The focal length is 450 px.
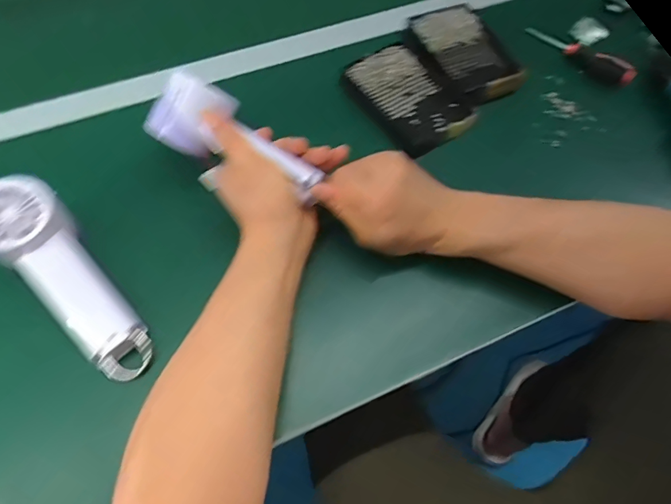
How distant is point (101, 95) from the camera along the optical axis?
1.701 ft

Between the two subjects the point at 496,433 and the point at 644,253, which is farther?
the point at 496,433

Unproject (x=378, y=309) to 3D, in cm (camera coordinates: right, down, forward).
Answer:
(4.4, 5.9, 46.0)

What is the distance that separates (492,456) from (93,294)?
3.050 ft

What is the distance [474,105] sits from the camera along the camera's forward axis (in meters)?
0.512

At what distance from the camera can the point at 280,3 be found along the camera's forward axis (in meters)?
0.953

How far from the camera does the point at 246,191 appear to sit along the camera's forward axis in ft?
1.237

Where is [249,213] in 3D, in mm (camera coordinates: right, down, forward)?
(-72, -32, 378)

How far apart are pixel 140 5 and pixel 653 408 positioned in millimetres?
1261

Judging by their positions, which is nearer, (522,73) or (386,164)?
(386,164)

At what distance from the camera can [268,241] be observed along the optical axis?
14.59 inches

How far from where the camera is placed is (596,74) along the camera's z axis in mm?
538

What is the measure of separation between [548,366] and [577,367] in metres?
0.052

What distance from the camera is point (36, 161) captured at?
18.07 inches

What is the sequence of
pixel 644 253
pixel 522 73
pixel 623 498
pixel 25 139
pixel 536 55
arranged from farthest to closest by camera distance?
pixel 623 498
pixel 536 55
pixel 522 73
pixel 25 139
pixel 644 253

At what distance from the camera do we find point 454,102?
1.646 ft

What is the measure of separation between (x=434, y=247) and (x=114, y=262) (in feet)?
1.164

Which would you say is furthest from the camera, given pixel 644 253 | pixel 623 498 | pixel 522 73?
pixel 623 498

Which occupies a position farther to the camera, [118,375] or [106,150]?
[106,150]

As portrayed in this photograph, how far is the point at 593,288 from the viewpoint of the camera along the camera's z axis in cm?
38.2

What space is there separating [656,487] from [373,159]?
0.918m

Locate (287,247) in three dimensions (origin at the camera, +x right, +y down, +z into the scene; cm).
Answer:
(-4.0, -0.4, 37.6)
